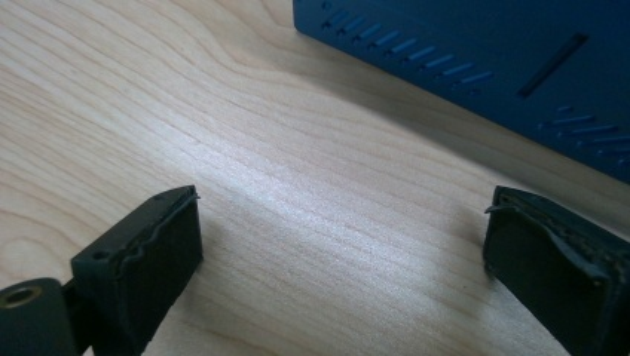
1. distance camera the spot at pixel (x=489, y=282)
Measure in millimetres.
97 mm
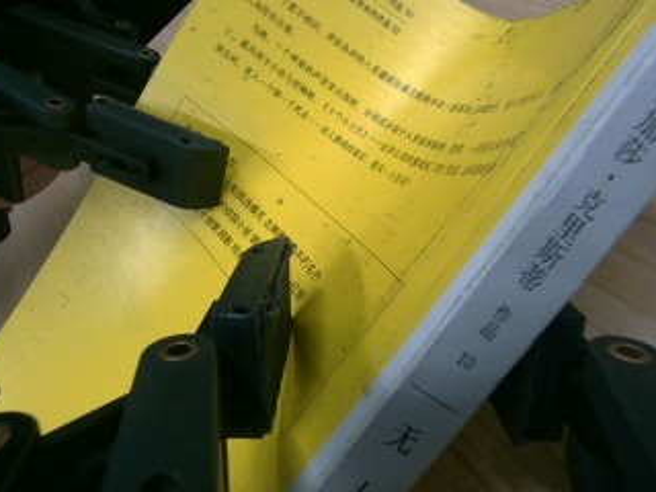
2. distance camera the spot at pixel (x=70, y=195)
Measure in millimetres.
269 mm
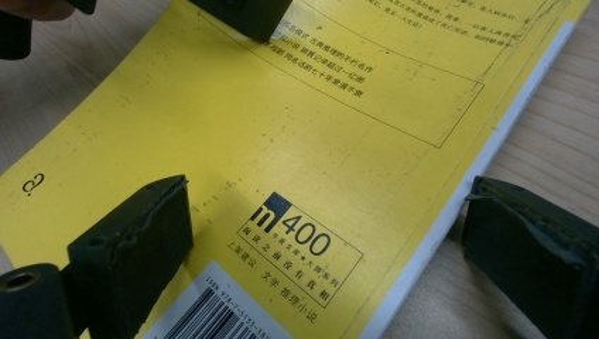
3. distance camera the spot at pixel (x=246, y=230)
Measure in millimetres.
121 mm
